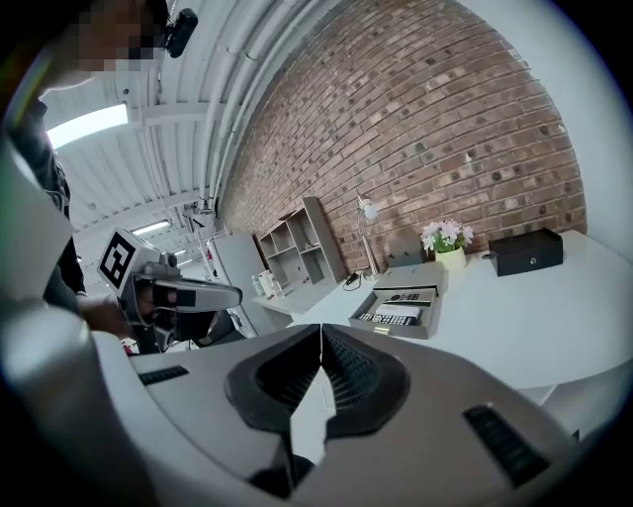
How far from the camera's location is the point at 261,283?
1295mm

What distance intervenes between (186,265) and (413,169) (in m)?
5.432

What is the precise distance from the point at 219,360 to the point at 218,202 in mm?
4021

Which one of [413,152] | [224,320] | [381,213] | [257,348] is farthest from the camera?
[224,320]

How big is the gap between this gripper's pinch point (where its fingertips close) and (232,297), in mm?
117

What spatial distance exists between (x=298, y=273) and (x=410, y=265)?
3.664 feet

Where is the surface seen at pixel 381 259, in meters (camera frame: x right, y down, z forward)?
(0.362, 0.043, 0.852)

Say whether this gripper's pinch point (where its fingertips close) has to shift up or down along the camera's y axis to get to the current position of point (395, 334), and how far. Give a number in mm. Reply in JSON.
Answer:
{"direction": "down", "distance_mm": 160}

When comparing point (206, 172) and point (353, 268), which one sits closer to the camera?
point (353, 268)

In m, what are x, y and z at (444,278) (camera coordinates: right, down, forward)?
(0.465, 0.098, 0.462)

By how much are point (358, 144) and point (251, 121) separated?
137.9 cm

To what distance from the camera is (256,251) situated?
1.932 m

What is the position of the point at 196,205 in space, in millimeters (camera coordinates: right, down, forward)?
(-2922, -1111, 2850)

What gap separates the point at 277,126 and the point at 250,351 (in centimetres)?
150.8

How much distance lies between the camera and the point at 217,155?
4.925 feet

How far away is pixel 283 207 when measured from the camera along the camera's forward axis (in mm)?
1333

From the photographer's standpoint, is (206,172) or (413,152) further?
(206,172)

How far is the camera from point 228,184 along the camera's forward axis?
2.179 metres

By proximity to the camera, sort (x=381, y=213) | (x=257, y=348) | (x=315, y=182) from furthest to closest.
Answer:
(x=315, y=182)
(x=381, y=213)
(x=257, y=348)

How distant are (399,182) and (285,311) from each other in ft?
3.197

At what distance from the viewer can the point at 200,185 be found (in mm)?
1884

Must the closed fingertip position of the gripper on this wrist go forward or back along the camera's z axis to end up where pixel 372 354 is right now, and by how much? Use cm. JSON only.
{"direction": "back", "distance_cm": 4.6}

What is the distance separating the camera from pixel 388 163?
2.089 feet

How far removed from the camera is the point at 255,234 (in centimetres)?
197.6

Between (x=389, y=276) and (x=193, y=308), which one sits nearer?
(x=193, y=308)

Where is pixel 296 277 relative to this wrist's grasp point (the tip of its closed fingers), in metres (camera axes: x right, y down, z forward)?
(-0.249, 0.214, 1.455)

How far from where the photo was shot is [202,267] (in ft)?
12.637
